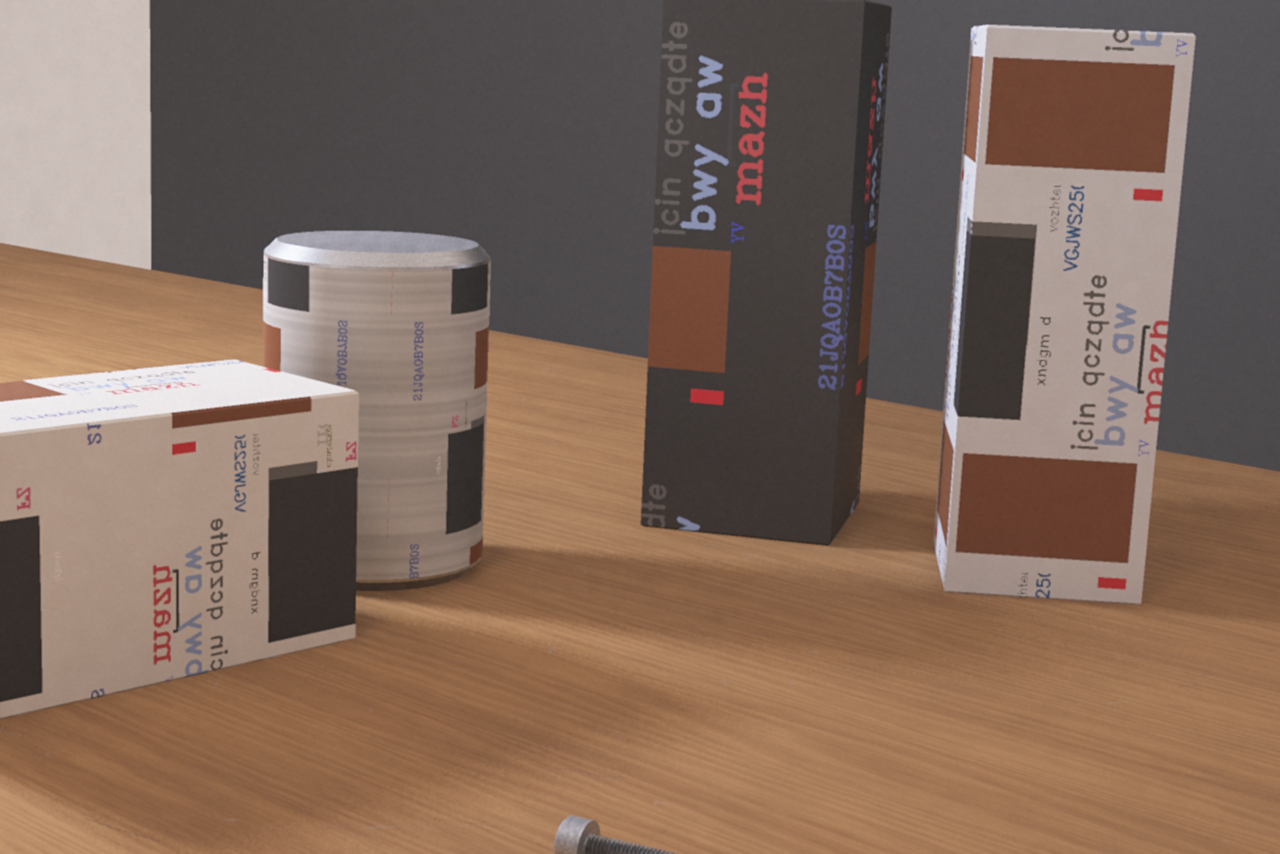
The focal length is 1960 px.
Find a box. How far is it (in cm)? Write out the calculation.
Pixel: (1060, 310)
Endpoints: (1041, 598), (1083, 29)
Size in pixels = sqrt((1083 - 1041)**2 + (598 - 29)**2) = 571 px
True size ~ 18.8 cm
Distance from the camera = focal length * true size / size in pixels = 1960 * 18.8 / 571 = 64.5 cm
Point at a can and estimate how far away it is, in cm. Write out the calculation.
Pixel: (406, 378)
Endpoints: (373, 590), (377, 231)
Size in pixels = sqrt((377 - 373)**2 + (590 - 231)**2) = 359 px
True size ~ 11.9 cm
Distance from the camera = focal length * true size / size in pixels = 1960 * 11.9 / 359 = 65.0 cm
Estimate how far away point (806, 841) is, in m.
0.45
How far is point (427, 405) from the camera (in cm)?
62.6
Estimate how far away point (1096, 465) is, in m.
0.65
